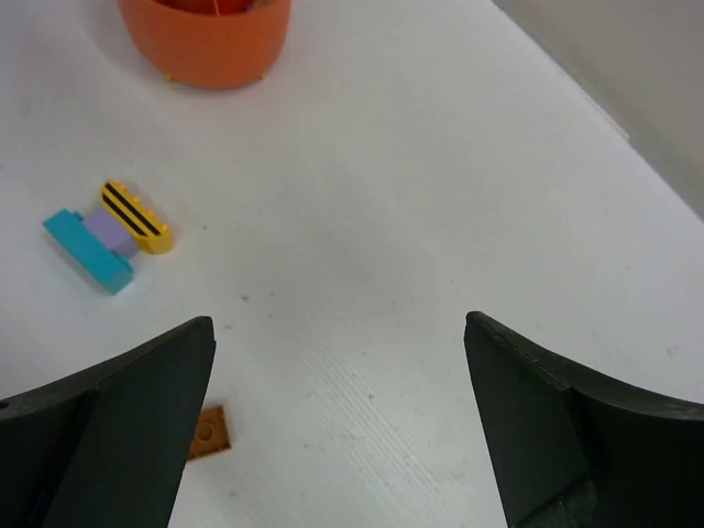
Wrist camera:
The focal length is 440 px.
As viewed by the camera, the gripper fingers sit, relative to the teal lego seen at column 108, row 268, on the right.
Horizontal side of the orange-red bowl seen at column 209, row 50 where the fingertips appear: right
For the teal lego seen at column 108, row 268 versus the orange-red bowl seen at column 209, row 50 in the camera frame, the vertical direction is down.
